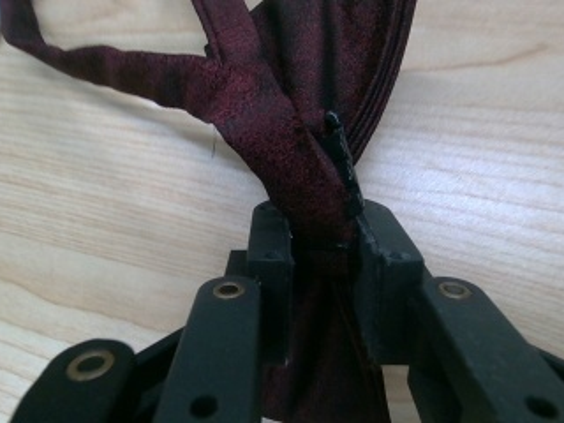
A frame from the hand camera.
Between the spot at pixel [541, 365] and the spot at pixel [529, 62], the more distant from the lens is the spot at pixel [529, 62].
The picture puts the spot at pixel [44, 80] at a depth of 14.7 centimeters.
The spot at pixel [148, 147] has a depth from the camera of 13.6 centimeters.
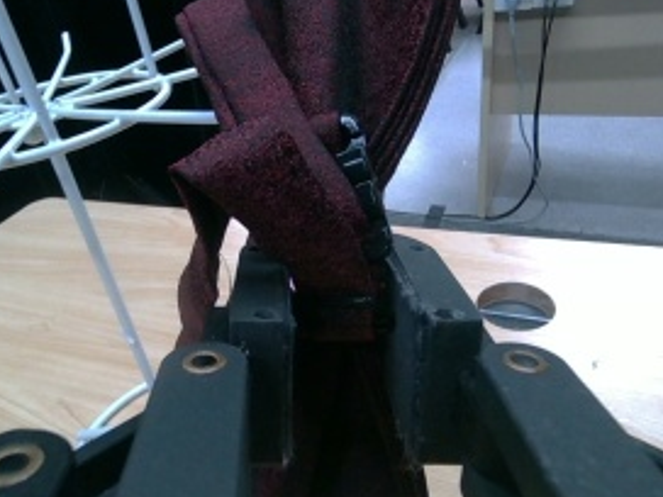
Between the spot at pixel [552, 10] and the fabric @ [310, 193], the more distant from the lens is the spot at pixel [552, 10].
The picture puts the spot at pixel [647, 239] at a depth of 144.8 centimeters.
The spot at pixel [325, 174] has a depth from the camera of 8.6 centimeters.
